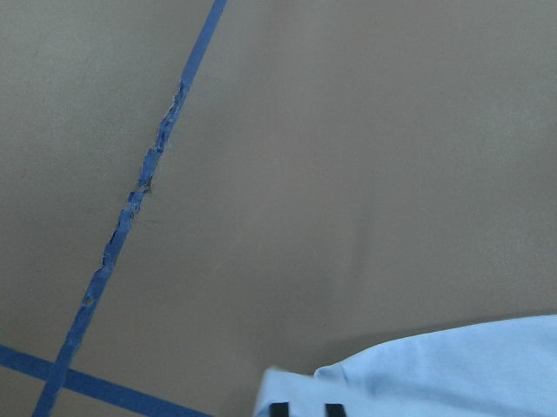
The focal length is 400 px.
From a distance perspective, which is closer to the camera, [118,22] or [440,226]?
[440,226]

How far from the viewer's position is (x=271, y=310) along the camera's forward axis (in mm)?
229

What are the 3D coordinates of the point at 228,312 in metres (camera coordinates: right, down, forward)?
(-0.029, 0.058, 0.230)

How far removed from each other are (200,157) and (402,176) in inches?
5.15

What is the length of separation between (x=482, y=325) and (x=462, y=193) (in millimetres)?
79

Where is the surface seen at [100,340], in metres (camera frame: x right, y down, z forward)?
(-0.101, 0.073, 0.229)

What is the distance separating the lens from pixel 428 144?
26.1cm

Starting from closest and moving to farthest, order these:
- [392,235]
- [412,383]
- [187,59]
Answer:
[412,383] → [392,235] → [187,59]

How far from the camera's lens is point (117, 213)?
25.7 cm

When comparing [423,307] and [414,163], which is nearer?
[423,307]

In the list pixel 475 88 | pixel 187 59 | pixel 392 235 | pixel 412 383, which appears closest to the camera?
pixel 412 383

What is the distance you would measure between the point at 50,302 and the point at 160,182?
0.096m

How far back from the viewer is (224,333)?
0.226m

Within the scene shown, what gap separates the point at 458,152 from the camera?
0.258m

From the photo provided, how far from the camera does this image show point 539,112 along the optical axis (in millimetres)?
264

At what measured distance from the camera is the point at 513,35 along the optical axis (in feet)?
0.947

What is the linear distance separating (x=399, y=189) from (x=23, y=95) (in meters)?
0.275

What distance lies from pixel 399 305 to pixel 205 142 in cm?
16.0

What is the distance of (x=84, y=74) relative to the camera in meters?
0.298

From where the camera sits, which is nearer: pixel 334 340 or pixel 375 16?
pixel 334 340

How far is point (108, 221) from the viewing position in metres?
0.255

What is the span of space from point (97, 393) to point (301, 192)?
0.162 meters

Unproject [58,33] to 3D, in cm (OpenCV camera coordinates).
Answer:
(-17.2, -13.9, 31.4)
